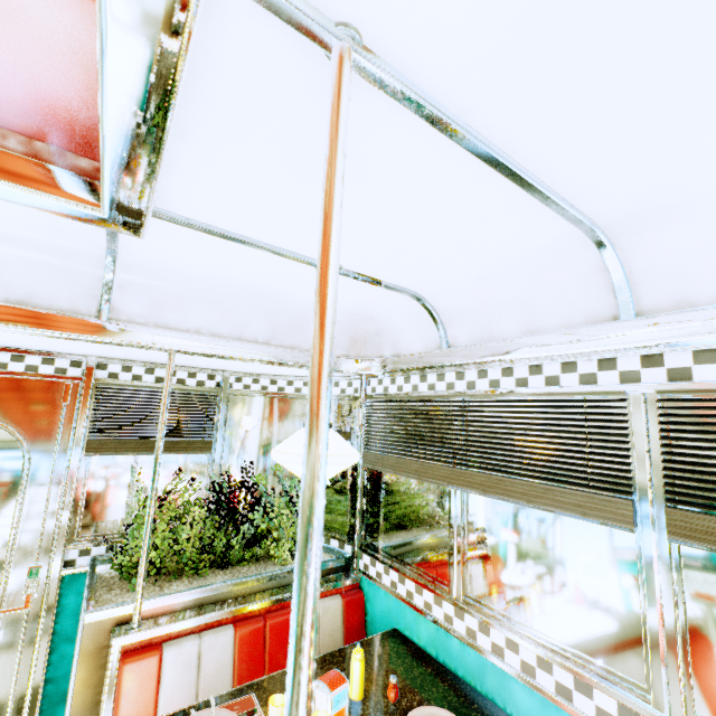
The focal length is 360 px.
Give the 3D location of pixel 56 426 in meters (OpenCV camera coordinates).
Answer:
(-2.24, 0.51, 2.66)

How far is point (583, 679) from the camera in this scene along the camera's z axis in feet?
5.06

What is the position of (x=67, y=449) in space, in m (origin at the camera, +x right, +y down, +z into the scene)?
(-2.18, 0.68, 2.69)

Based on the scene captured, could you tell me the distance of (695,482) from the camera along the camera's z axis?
1327 mm

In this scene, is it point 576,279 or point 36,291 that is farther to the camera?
point 36,291

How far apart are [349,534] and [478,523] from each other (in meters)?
1.37

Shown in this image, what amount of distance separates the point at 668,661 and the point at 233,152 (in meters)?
2.36

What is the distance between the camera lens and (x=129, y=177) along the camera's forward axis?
1.08m

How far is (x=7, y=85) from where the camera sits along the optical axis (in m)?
1.02

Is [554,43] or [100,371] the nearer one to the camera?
[554,43]

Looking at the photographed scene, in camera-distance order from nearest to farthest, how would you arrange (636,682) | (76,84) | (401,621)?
(76,84) < (636,682) < (401,621)

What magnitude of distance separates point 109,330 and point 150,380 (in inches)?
47.4

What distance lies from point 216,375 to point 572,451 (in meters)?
2.89

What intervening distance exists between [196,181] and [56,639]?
132 inches

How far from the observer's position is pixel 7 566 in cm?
243

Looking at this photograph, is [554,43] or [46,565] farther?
[46,565]

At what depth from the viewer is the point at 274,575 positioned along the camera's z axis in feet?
8.46

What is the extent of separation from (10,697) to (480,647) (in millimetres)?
3057

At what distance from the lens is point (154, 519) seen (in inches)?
94.6

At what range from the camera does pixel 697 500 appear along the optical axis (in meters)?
1.37

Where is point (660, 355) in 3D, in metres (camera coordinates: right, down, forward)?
(1.25, -0.01, 1.48)

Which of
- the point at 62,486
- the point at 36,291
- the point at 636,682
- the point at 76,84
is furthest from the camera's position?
the point at 62,486

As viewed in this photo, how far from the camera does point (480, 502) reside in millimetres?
2121
